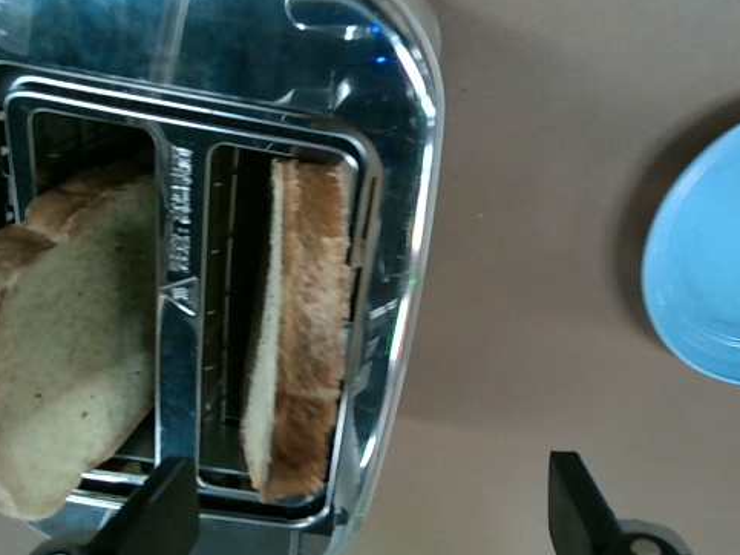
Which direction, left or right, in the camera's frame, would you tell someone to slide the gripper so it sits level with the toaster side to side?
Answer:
left
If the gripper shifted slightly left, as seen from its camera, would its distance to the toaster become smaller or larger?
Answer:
smaller
